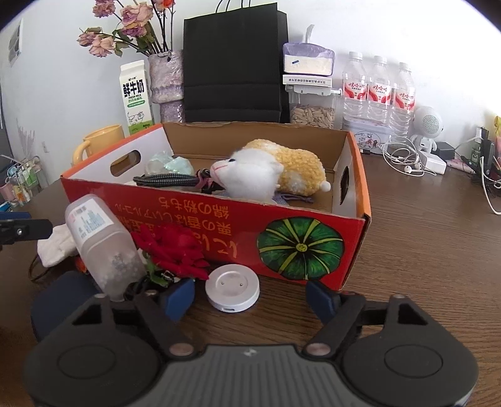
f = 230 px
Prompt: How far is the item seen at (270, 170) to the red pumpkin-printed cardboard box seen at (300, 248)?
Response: Around 8.0 centimetres.

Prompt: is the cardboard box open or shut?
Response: The cardboard box is open at the top.

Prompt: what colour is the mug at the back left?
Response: pale yellow-orange

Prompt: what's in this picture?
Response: A gripper faces an open printed box holding a plush toy on a dark wood table, with a tipped clear container, a red fake flower and a round white item in front, and bottles, a black bag and a flower vase behind.

